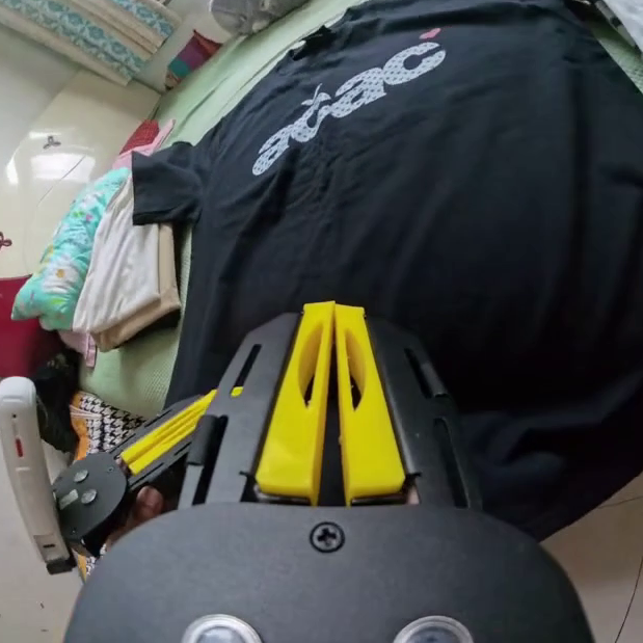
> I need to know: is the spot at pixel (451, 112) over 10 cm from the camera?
yep
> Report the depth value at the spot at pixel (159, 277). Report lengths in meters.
0.412 m
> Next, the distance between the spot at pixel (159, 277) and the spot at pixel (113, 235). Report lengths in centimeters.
18.6 cm
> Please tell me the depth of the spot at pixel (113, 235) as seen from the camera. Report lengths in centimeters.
46.5 cm
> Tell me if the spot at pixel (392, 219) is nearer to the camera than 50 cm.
yep
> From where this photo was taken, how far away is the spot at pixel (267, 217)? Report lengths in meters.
0.318 m
